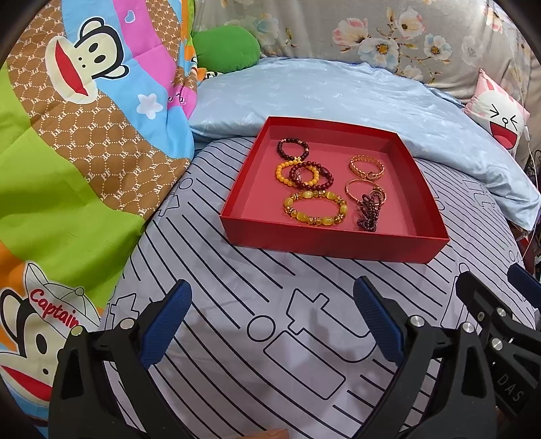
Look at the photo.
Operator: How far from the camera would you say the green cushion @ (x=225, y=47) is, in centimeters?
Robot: 64.5
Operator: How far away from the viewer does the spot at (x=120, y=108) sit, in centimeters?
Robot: 24.4
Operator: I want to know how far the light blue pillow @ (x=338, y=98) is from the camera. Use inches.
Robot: 17.2
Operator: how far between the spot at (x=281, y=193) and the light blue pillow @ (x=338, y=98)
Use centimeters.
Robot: 35.1
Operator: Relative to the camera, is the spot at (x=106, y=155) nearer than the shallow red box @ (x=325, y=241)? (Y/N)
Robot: N
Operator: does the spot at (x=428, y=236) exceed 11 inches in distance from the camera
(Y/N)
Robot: N
